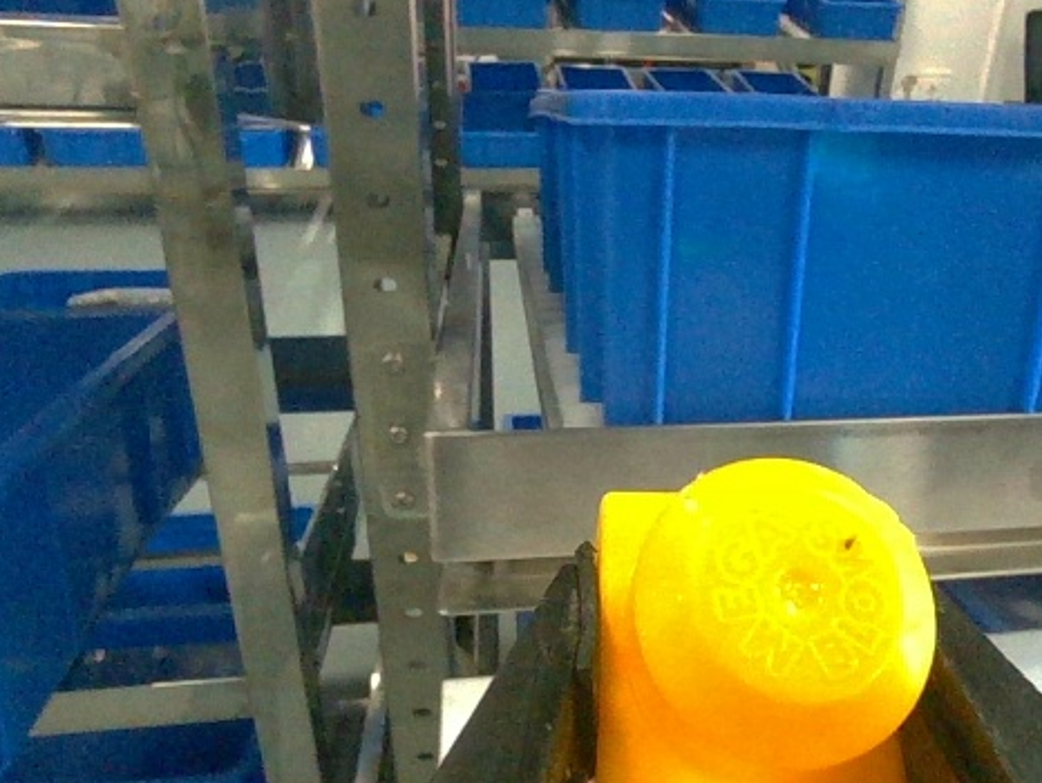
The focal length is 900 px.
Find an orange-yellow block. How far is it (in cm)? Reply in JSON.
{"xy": [768, 600], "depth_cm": 7.0}
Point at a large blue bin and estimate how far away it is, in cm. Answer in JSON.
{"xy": [926, 260], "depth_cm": 41.2}
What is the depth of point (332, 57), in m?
0.43
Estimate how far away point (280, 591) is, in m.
0.57
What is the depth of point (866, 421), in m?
0.43
